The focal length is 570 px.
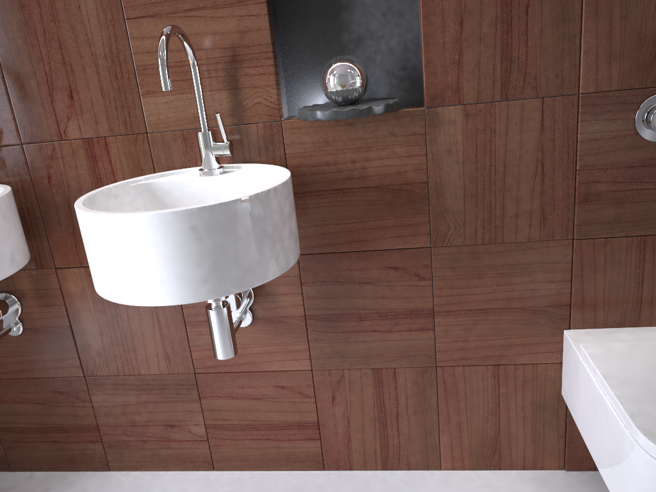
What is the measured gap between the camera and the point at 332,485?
1511 millimetres

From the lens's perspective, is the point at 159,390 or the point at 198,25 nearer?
the point at 198,25

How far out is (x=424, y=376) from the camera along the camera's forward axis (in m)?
1.43

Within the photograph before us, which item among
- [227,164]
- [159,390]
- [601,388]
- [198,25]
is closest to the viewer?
[601,388]

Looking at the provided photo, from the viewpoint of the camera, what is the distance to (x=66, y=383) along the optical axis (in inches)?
61.7

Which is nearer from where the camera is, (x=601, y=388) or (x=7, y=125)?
(x=601, y=388)

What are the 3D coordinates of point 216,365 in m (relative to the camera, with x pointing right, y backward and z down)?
(-0.29, -1.49, 0.31)

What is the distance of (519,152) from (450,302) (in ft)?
1.25

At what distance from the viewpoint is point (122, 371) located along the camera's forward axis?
153cm

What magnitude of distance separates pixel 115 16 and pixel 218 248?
631 millimetres

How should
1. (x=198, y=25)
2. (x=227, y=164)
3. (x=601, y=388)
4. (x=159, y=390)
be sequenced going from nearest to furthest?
(x=601, y=388) < (x=198, y=25) < (x=227, y=164) < (x=159, y=390)

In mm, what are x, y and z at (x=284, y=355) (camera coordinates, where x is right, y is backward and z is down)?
(-113, -1460, 281)

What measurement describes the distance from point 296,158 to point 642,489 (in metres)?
0.92

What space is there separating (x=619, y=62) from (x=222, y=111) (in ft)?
2.74

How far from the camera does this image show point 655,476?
3.02 feet

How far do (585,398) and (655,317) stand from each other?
0.28 meters

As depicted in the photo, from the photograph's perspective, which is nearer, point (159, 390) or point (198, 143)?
point (198, 143)

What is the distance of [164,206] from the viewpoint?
4.18 feet

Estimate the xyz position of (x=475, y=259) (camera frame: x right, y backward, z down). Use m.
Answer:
(0.34, -1.32, 0.03)

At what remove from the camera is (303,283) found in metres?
1.39

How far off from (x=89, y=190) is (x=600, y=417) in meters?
1.23

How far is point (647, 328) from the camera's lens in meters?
1.31

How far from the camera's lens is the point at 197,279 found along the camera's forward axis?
0.97 m
